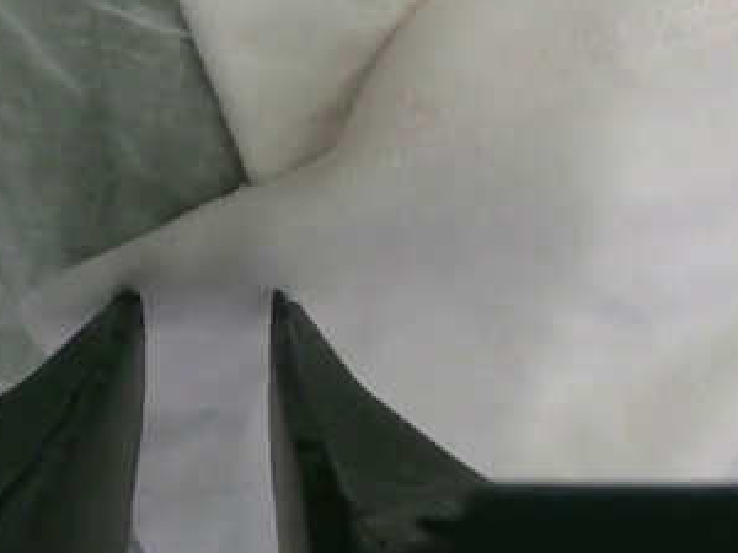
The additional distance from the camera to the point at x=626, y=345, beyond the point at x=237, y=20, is 3.2cm.
